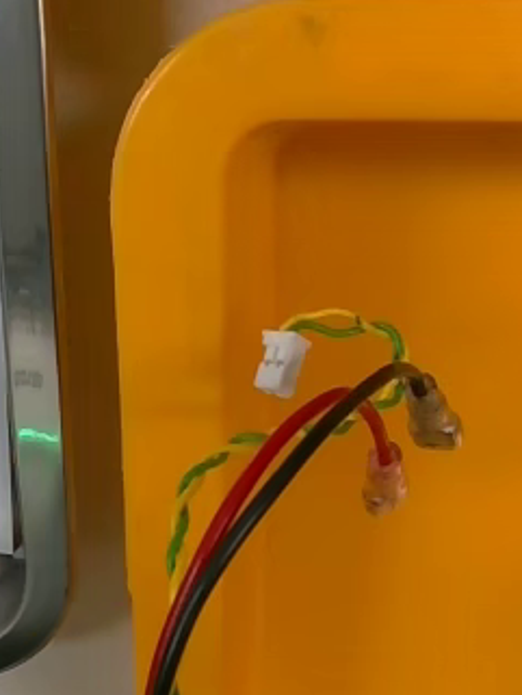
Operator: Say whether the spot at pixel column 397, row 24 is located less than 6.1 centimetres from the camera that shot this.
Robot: no
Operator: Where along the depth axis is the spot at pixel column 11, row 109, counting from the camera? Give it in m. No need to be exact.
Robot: 0.16 metres
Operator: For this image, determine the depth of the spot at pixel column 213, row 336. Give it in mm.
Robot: 133 millimetres
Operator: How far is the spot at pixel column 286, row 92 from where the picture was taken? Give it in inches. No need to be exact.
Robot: 5 inches
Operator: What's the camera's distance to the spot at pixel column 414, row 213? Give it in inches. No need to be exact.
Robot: 7 inches
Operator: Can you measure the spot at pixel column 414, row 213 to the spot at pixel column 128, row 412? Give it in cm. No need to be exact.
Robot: 8 centimetres
